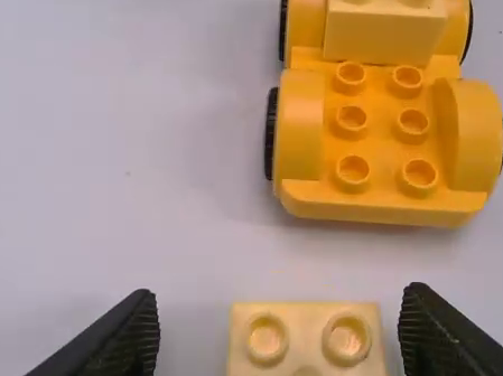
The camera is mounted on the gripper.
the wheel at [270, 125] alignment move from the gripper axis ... left 0 inches, up 1 inch
